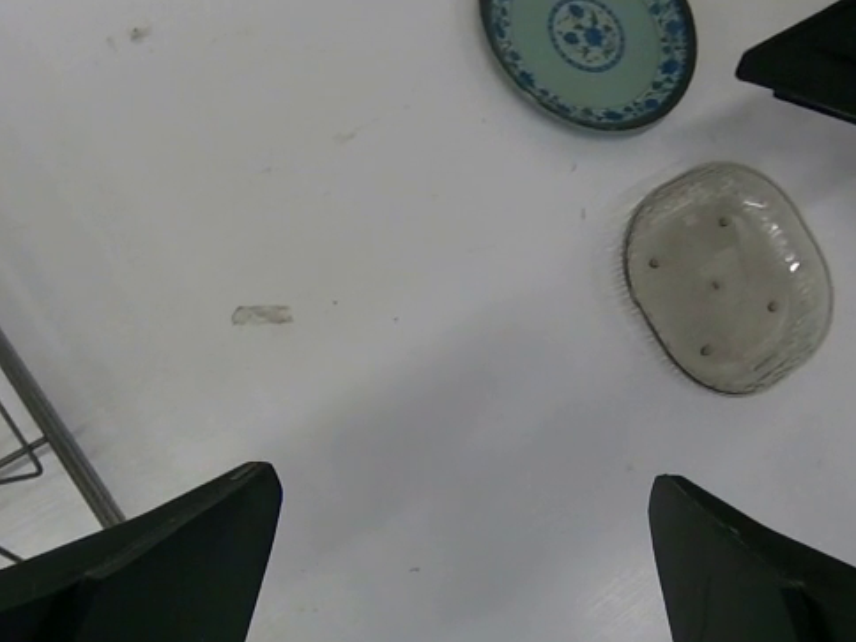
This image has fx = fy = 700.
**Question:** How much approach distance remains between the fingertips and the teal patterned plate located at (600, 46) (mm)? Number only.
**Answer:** 386

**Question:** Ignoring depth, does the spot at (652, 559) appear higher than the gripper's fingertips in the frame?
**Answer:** no

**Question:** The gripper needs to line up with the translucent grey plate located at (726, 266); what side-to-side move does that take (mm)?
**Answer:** 161 to the right

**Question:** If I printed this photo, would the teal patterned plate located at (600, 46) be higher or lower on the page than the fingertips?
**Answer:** higher

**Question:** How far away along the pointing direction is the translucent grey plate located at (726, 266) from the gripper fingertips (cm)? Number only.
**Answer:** 28.2

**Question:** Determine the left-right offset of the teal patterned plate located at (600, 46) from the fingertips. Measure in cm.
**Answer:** 7.6 to the right

